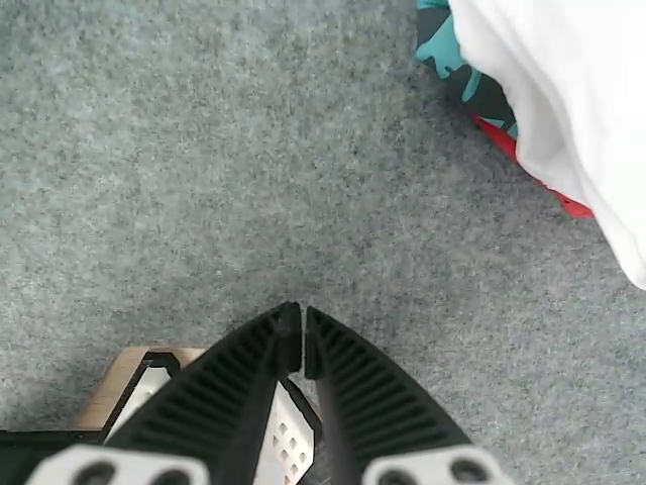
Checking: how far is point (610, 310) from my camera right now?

approximately 24.0 cm

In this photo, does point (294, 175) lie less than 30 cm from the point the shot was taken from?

yes

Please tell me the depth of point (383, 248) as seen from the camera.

approximately 22.2 cm

